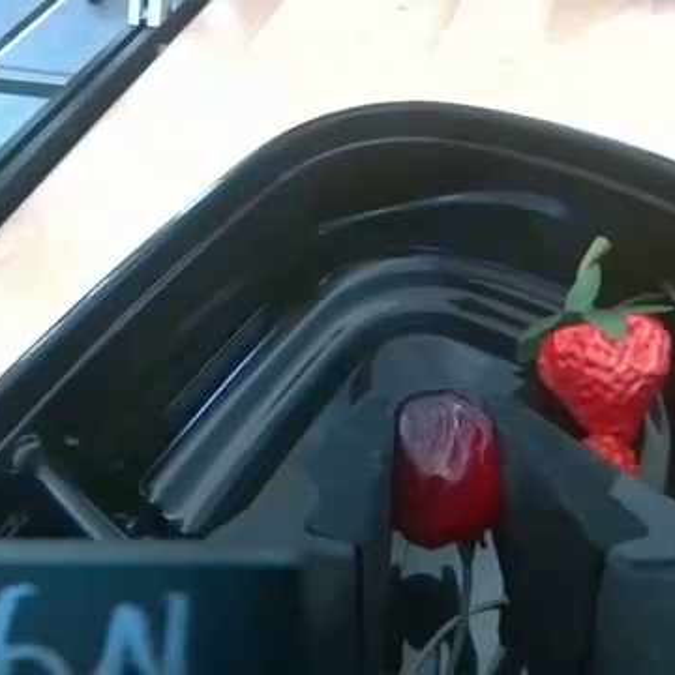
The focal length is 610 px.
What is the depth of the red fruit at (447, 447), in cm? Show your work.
Physical span ≈ 2.3 cm
Edges: (447, 392), (447, 544)
Span in pixels = 544 − 392 = 152 px
Depth = focal length × physical span / span in pixels = 610 × 2.3 / 152 = 9.2 cm
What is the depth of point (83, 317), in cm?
13.4
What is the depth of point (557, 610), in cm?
7.2
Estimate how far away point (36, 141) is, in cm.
26.8
